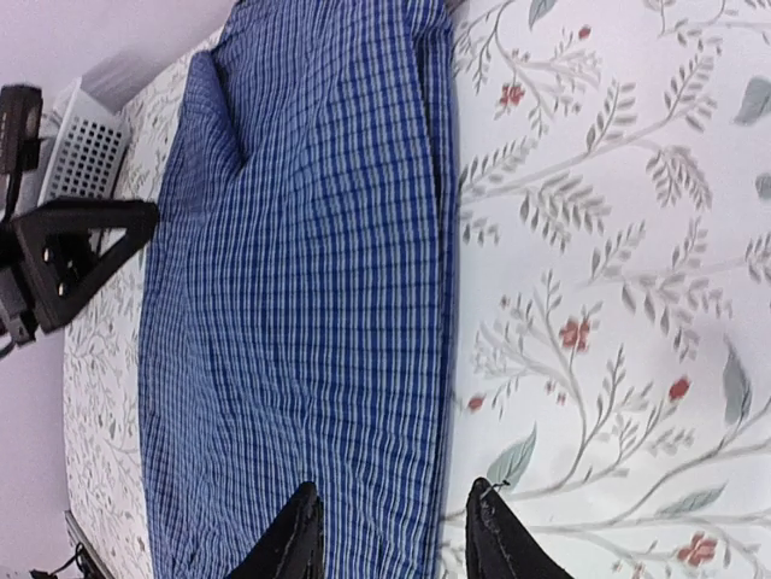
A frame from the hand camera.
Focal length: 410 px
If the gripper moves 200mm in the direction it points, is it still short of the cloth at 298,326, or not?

Nope

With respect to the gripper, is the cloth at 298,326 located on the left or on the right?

left

